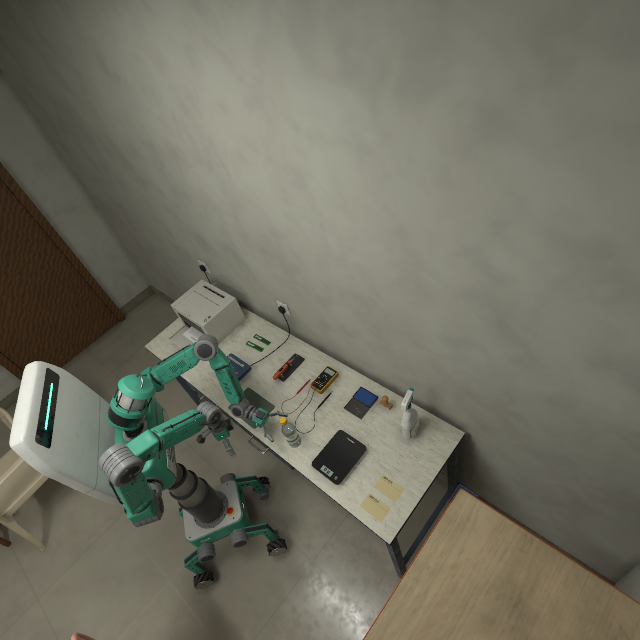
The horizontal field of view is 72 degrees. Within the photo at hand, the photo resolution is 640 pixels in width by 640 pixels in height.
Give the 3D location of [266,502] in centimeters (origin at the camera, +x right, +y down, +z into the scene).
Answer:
(-33.2, 113.4, 272.1)

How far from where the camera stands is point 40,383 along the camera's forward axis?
5.031ft

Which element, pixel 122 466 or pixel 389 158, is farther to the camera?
pixel 122 466

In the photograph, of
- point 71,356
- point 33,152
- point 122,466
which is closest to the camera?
point 122,466

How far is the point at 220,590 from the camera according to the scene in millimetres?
2443

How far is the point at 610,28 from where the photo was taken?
70.6cm

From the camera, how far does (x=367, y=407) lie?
2134 millimetres

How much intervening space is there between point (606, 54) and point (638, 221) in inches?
12.89

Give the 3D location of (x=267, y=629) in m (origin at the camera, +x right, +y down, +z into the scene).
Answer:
(-0.272, 1.605, 2.270)

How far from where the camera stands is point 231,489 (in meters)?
2.401

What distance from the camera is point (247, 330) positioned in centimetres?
268.0

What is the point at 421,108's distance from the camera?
3.379ft

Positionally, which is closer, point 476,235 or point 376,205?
point 476,235

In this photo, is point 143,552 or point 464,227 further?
point 143,552

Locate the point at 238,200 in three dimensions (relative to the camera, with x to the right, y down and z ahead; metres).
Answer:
(-0.361, -0.529, 1.939)

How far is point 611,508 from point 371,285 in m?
1.213

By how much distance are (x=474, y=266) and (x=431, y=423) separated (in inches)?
38.69

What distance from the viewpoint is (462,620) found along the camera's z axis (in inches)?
26.42

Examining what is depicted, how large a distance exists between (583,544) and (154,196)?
285.0 centimetres

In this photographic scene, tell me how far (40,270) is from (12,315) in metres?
0.419

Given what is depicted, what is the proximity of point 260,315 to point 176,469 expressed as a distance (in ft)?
3.605

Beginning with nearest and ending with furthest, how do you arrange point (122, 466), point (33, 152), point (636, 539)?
point (122, 466)
point (636, 539)
point (33, 152)

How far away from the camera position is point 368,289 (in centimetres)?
171.9
